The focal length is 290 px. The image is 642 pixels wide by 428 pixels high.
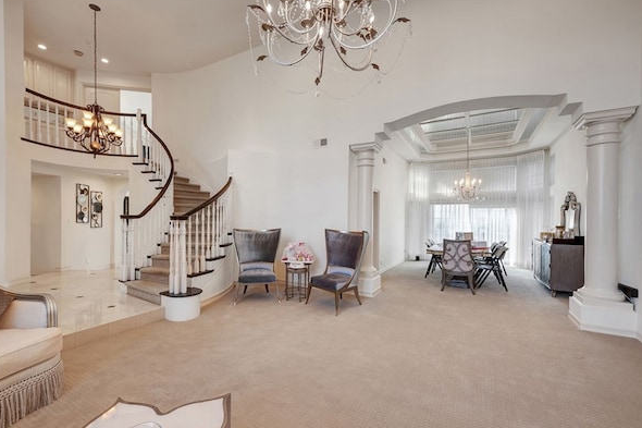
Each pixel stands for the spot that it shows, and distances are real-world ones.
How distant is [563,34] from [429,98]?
5.42 feet

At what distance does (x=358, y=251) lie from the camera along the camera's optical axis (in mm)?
4350

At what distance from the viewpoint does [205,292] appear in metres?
4.39

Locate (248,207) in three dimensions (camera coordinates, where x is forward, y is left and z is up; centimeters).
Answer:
(557, 141, 13)

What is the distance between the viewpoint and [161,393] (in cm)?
214

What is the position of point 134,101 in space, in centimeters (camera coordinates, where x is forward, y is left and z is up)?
(897, 588, 353)

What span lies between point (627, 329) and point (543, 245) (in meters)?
2.53

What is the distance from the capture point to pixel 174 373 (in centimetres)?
243

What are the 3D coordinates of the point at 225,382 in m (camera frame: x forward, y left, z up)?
(2.30, 0.77, -1.36)

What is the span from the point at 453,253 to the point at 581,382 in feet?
10.2

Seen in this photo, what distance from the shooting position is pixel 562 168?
6527mm

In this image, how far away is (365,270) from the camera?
5.02 m

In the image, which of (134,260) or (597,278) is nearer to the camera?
(597,278)

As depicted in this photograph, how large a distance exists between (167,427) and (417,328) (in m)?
2.98

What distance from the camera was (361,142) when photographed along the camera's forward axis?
4.90 metres

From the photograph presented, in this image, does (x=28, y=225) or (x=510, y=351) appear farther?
(x=28, y=225)

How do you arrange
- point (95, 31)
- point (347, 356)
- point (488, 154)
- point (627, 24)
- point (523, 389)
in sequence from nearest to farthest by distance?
point (523, 389)
point (347, 356)
point (627, 24)
point (95, 31)
point (488, 154)

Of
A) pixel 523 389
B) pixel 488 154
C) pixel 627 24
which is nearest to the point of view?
pixel 523 389

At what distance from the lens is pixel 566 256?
4868mm

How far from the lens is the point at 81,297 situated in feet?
13.8

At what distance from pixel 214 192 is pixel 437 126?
221 inches

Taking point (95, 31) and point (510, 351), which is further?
point (95, 31)

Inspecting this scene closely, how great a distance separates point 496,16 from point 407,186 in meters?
5.89
